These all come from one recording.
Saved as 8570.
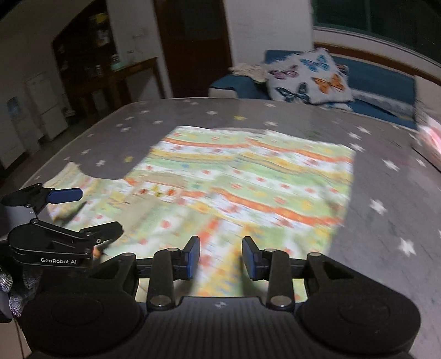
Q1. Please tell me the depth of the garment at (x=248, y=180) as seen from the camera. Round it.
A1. 11 in.

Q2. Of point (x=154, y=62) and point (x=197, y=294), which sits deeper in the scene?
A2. Point (x=154, y=62).

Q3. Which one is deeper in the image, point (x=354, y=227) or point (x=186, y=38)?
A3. Point (x=186, y=38).

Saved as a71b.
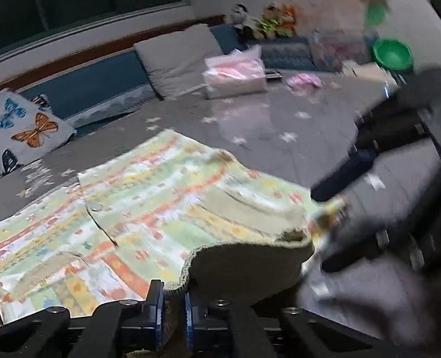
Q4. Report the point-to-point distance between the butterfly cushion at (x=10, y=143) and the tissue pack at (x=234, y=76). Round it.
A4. 47 in.

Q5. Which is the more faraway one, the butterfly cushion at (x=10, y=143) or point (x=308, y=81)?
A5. The butterfly cushion at (x=10, y=143).

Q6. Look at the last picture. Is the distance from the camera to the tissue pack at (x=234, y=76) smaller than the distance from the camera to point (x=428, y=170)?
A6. Nope.

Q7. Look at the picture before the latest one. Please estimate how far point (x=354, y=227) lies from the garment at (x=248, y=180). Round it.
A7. 6 in.

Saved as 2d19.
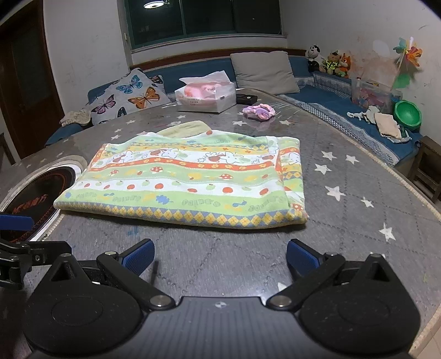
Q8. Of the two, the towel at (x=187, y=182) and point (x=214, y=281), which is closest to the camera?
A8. Point (x=214, y=281).

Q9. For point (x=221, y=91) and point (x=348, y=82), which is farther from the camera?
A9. Point (x=348, y=82).

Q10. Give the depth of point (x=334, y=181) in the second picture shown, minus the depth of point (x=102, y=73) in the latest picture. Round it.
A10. -48 in.

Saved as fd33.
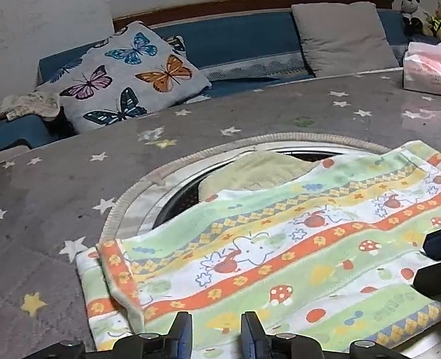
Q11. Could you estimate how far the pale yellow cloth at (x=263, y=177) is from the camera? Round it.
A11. 12 in.

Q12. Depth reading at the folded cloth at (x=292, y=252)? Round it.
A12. 8 in.

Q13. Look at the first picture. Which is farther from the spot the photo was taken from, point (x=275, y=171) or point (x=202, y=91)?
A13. Point (x=202, y=91).

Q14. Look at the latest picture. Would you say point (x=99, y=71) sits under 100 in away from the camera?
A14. Yep.

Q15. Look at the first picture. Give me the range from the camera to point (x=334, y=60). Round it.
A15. 48 in.

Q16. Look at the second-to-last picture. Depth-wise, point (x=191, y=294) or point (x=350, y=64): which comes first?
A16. Point (x=191, y=294).

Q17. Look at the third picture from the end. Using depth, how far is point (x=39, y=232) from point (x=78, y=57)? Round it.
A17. 80 in.

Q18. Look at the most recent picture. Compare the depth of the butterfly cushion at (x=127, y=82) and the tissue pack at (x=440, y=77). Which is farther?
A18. The butterfly cushion.

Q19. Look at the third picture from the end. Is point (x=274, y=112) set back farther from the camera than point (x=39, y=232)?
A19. Yep.

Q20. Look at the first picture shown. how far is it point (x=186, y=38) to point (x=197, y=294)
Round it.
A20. 100 in.

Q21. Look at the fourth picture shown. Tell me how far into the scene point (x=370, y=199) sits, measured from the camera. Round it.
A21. 10 in.

